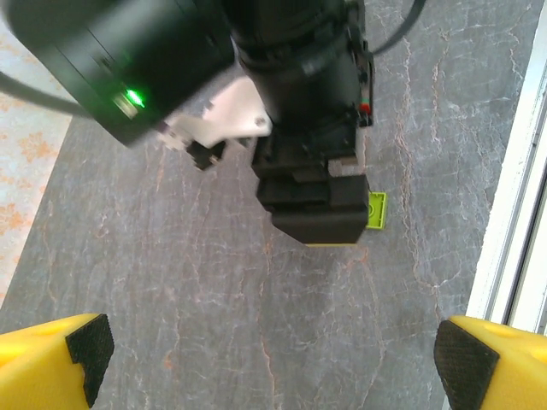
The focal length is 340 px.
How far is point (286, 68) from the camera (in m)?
0.156
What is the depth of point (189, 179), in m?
0.437
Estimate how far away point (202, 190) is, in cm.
42.1
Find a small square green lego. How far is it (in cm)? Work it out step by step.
Pixel: (377, 198)
Edges: (375, 229), (378, 193)
Apparent size = √((378 − 375)² + (229 − 193)²) = 36 px
Actual size ≈ 3.3 cm
Depth = focal length × actual size / apparent size = 340 × 3.3 / 36 = 31.2 cm
